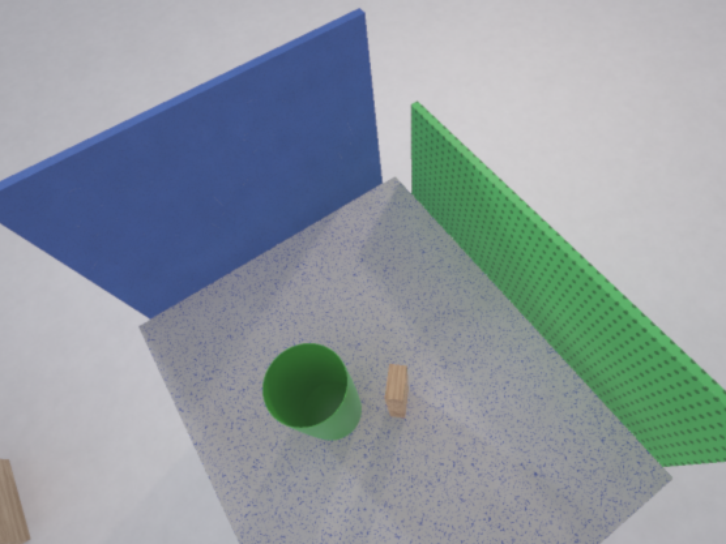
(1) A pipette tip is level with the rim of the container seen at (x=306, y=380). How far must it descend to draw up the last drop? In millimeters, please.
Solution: 223
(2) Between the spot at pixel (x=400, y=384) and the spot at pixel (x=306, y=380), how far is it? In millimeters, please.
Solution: 216
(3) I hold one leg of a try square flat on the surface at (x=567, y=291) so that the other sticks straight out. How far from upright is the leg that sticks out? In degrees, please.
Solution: 90
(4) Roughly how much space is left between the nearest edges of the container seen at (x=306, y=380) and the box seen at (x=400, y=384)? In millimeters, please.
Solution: 53
